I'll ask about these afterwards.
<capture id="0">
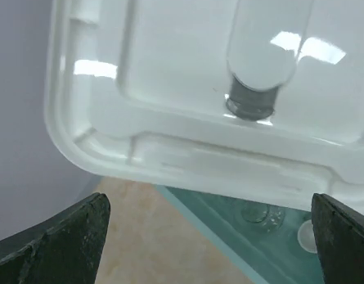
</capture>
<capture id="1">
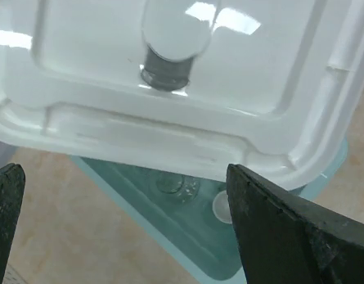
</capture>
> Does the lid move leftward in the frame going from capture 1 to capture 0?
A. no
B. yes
A
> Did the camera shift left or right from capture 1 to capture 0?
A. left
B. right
A
